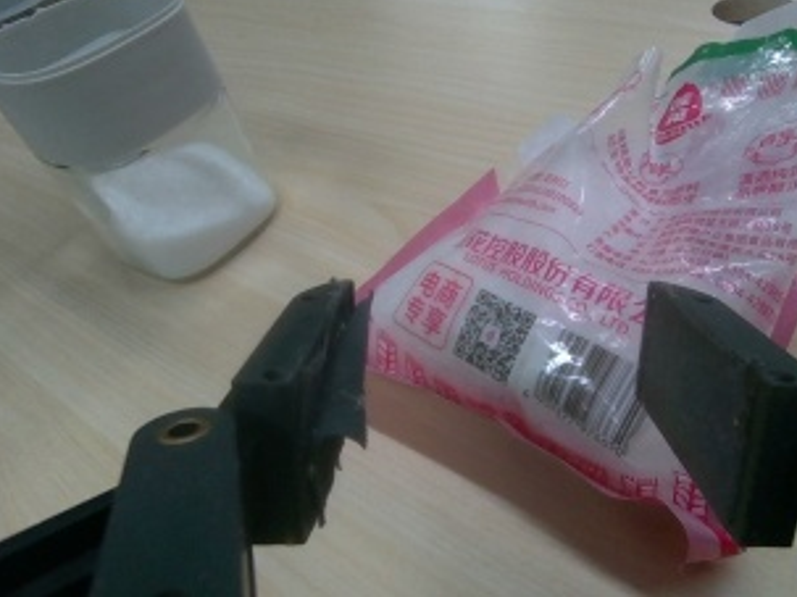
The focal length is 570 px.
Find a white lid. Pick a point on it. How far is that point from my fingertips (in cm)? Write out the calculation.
Where the fingertips would meet: pixel (491, 314), depth: about 11.2 cm
White lid: pixel (96, 74), depth: about 19.8 cm
Forward = object depth - fingertip depth = 19.8 - 11.2 = 8.6 cm
Right of the fingertips: about -13.1 cm
Down from the fingertips: about -7.9 cm
Total distance = sqrt(forward^2 + right^2 + down^2) = sqrt(8.6^2 + (-13.1)^2 + (-7.9)^2) = 17.5 cm
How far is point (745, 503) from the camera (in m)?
0.072
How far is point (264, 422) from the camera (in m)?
0.068
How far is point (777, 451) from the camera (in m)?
0.069
